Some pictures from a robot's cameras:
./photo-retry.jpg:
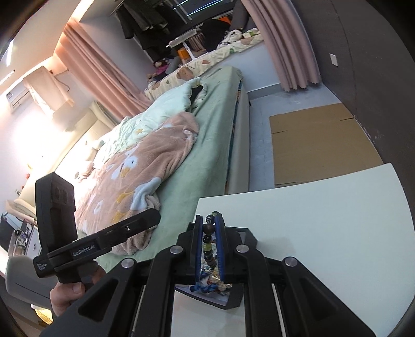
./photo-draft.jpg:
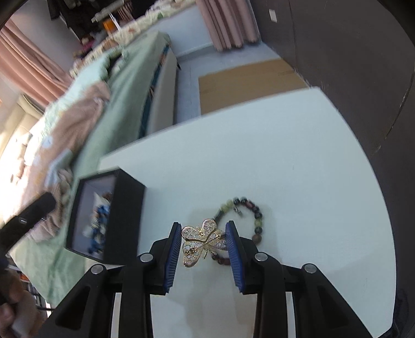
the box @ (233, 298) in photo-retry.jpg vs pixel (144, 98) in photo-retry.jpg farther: pixel (144, 98) in photo-retry.jpg
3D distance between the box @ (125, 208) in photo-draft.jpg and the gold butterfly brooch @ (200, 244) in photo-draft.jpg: 111mm
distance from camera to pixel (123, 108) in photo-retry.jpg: 1862mm
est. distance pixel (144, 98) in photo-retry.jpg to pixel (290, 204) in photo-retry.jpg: 2070mm
